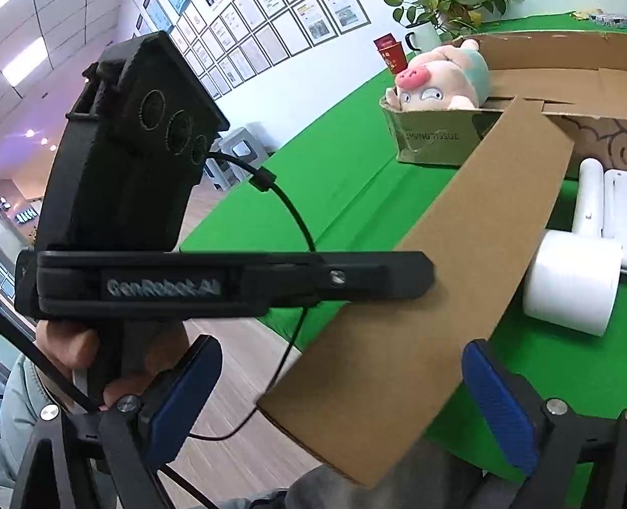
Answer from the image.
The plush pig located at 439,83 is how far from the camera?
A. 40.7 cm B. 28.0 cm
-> B. 28.0 cm
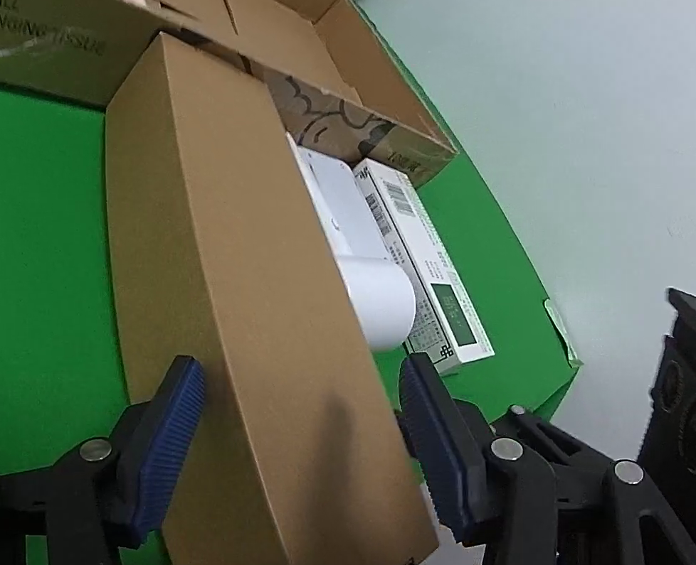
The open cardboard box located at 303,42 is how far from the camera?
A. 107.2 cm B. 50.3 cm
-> B. 50.3 cm
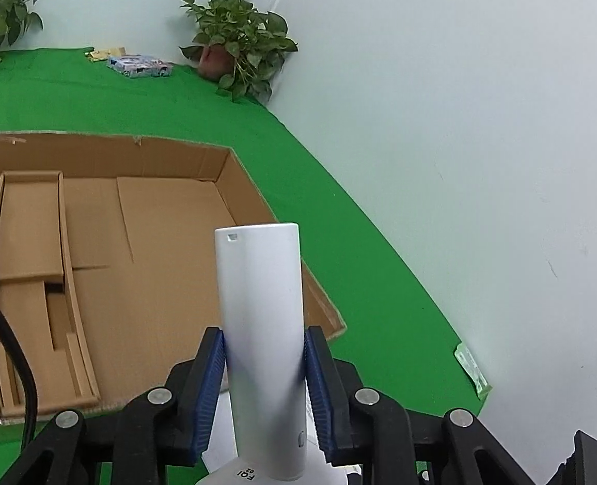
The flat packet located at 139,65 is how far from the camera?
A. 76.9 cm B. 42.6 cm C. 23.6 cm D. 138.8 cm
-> A. 76.9 cm
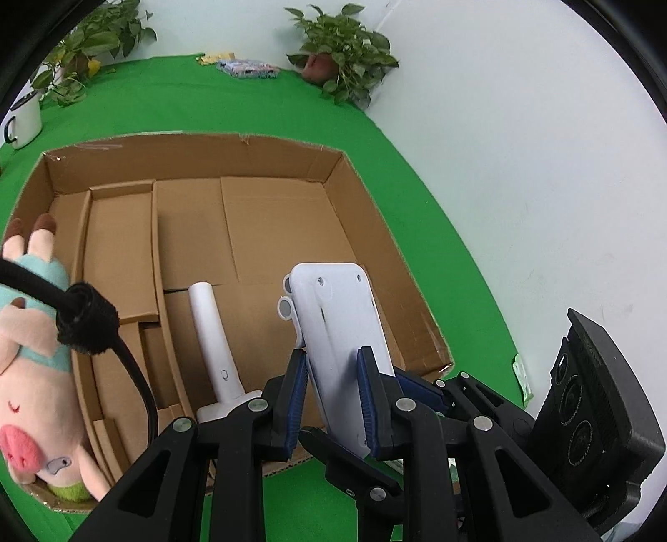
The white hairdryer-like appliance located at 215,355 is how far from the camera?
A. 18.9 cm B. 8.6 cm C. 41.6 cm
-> A. 18.9 cm
